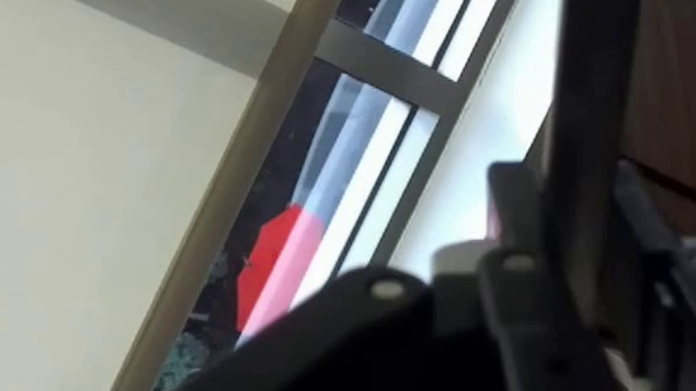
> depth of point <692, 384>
12 centimeters
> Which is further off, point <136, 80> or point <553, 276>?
point <136, 80>
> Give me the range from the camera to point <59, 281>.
91 centimeters
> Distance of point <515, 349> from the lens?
10 centimeters
